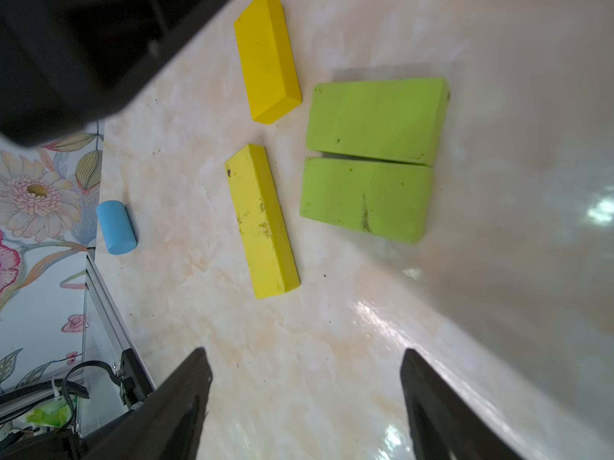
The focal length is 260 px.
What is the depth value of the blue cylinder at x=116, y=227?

approx. 30.4 cm

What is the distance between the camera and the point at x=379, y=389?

approx. 13.4 cm

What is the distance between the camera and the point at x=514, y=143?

approx. 9.2 cm

